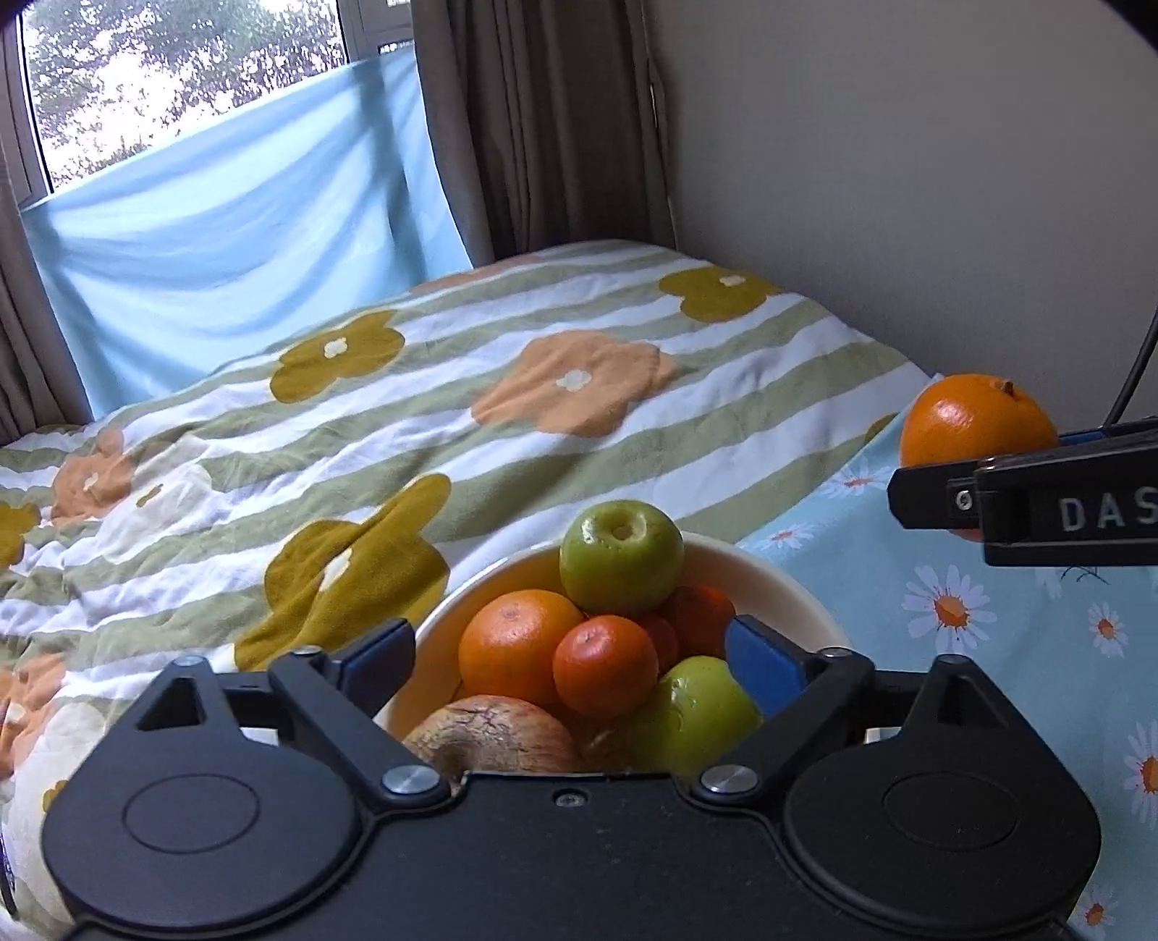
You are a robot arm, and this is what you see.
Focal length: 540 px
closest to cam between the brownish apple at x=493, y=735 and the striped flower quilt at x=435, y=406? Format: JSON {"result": "brownish apple"}
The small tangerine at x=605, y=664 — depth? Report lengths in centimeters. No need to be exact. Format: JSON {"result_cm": 18}
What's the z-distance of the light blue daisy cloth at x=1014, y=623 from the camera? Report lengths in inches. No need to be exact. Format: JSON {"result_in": 9}
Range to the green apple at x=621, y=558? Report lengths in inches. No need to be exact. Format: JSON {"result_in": 8}
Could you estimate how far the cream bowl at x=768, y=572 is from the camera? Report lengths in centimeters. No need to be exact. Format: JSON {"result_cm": 23}
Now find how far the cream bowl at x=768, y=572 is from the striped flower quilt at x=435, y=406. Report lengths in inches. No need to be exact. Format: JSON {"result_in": 24}
